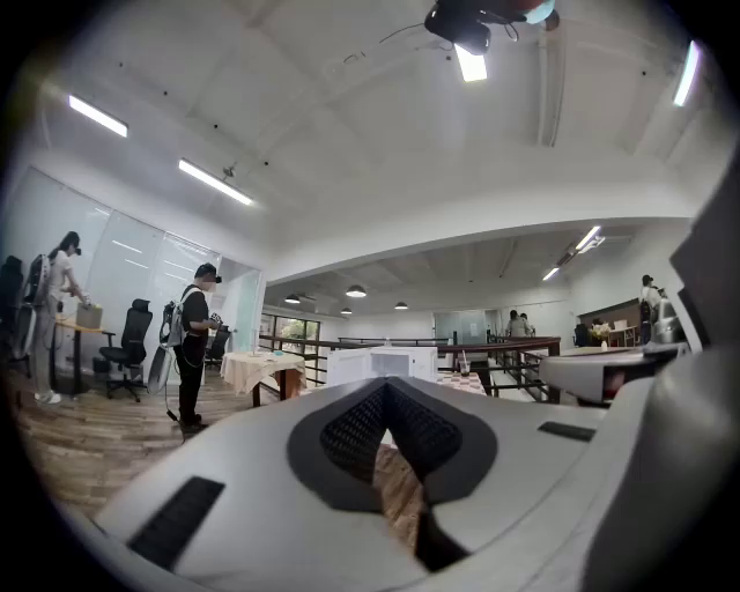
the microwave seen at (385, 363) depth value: 1.3m
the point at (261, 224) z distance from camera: 3.1m
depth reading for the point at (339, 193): 2.7m
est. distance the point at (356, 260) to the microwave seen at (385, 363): 1.5m
